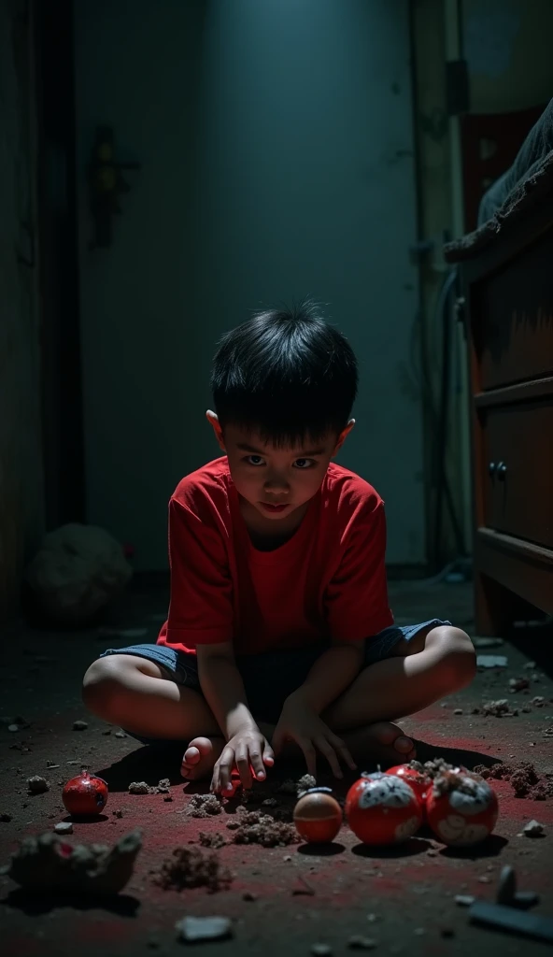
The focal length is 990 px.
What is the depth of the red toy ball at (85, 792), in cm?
143.8
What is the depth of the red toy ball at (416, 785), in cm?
130.3
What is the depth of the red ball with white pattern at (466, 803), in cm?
123.3
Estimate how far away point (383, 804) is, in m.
1.240
